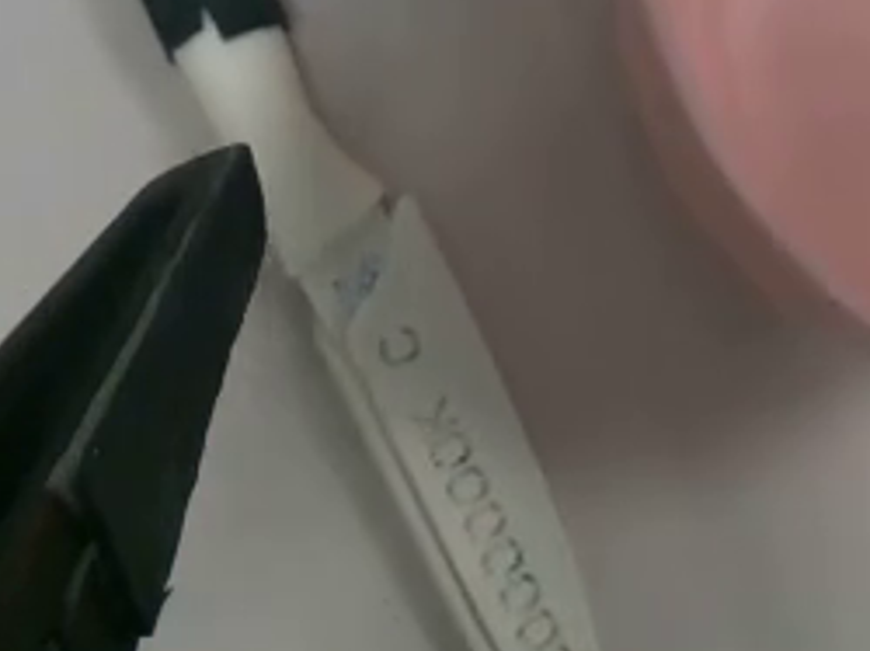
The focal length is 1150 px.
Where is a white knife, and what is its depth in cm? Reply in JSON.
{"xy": [353, 245], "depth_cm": 21.4}
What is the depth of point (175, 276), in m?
0.105
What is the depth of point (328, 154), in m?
0.216
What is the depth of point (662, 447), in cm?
23.0
